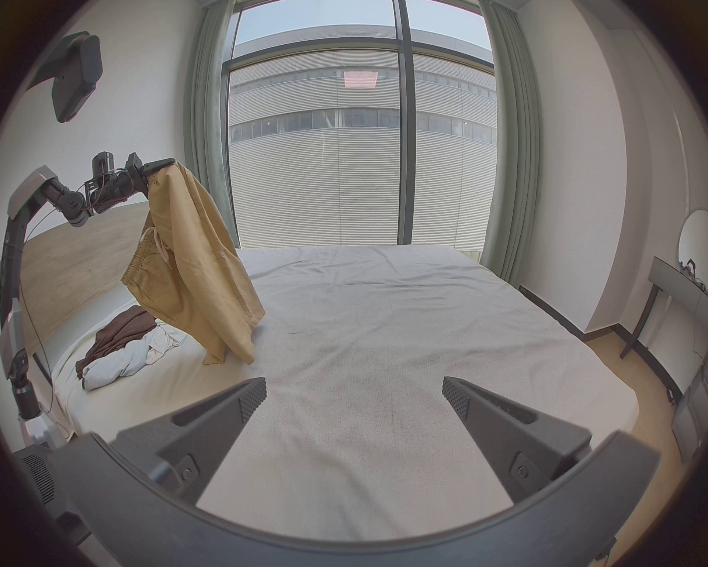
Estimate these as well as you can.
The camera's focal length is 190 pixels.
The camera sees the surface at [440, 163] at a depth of 1.20 meters.
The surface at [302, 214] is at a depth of 1.45 meters.
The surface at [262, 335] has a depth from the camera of 0.50 meters.
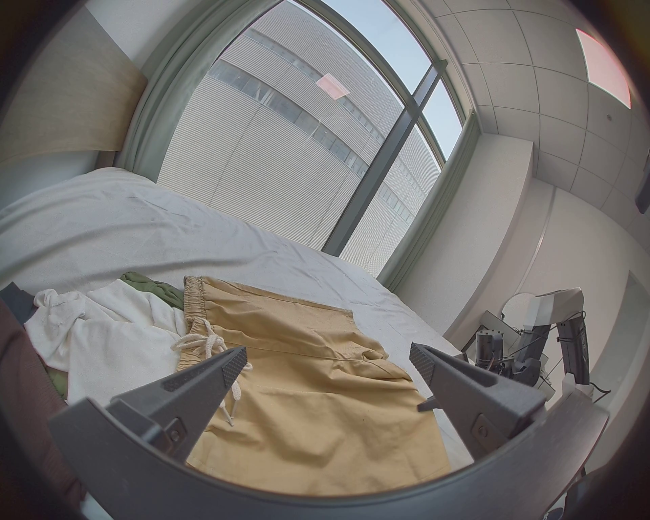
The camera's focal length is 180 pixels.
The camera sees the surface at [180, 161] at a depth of 0.75 meters.
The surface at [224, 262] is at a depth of 0.44 meters.
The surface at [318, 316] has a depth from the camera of 0.46 meters.
